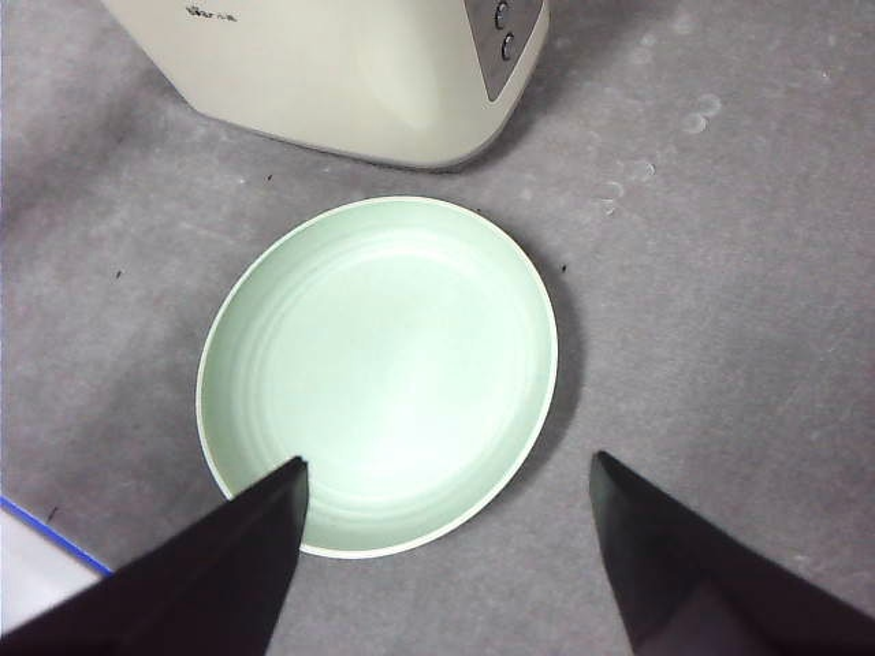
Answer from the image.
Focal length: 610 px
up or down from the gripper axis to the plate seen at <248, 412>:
down
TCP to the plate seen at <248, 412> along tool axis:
202 mm
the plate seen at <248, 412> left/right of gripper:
left
